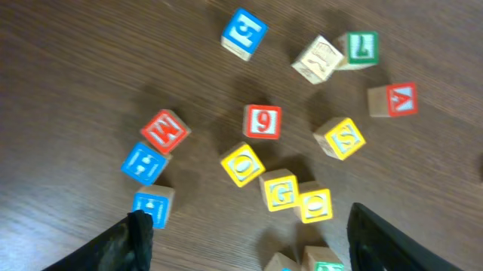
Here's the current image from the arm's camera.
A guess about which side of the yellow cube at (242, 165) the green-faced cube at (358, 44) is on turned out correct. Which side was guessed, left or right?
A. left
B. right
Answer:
B
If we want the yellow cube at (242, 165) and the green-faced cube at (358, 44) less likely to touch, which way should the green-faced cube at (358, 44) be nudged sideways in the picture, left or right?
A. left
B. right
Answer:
B
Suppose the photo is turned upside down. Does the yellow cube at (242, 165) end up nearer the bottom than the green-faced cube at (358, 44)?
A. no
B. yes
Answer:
A
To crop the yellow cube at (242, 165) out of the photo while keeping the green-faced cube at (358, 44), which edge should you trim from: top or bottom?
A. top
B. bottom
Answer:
B
